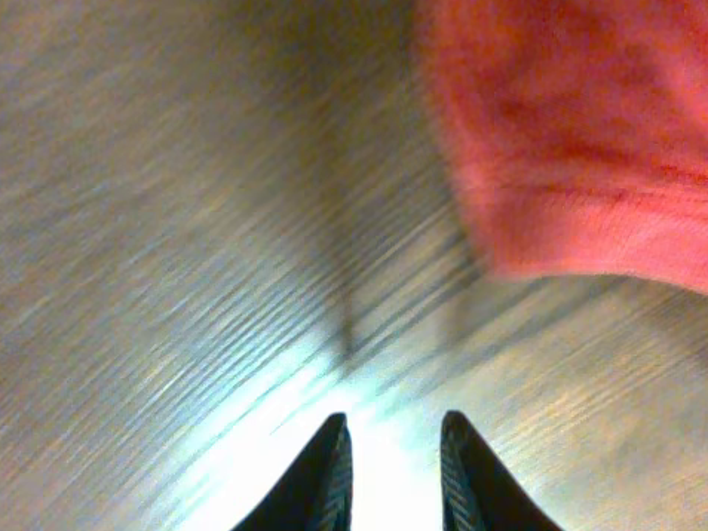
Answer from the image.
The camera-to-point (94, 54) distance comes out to 82 millimeters.
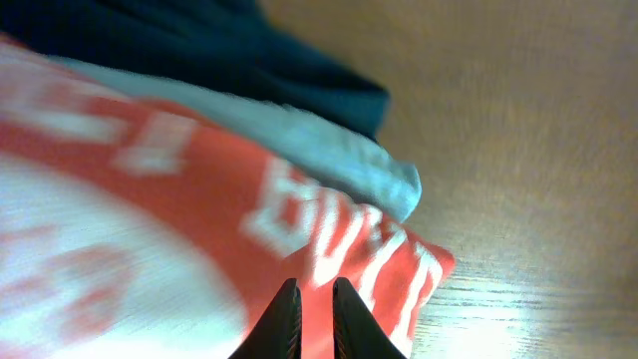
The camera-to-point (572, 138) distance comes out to 221 millimeters.
